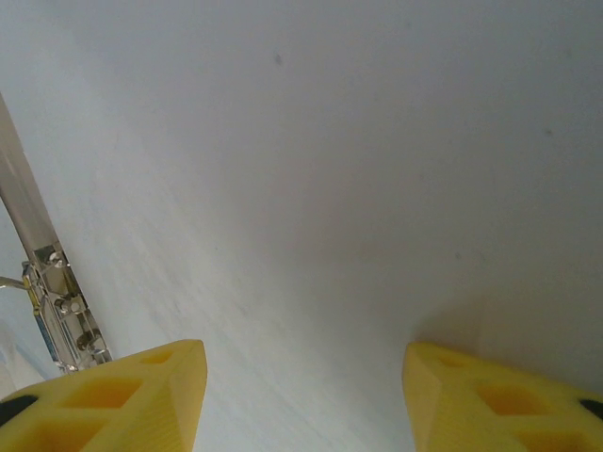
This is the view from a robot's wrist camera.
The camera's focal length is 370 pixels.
Which of the sheet at (x=330, y=169) and the clip at (x=61, y=311) is the camera farther from?
The clip sits farther back.
Check whether the surface at (x=236, y=147) lies at a greater depth than the surface at (x=460, y=152).
Yes
whats closer to the camera the surface at (x=149, y=298) or the surface at (x=525, y=232)
I'd say the surface at (x=525, y=232).
Looking at this photo, what's the depth of the surface at (x=366, y=424)?
It's 11.1 centimetres away.
whats closer to the camera the surface at (x=374, y=227) or the surface at (x=221, y=335)
Pretty sure it's the surface at (x=374, y=227).
Determine the distance from the surface at (x=236, y=147) to the sheet at (x=330, y=169).
The distance is about 3.0 centimetres.
From the surface at (x=525, y=232), how far is the clip at (x=61, y=311)?
Best guess: 20.1 centimetres.
Kindly provide the distance between the surface at (x=374, y=227) and the surface at (x=149, y=298).
Roughly 11.4 centimetres in a straight line.
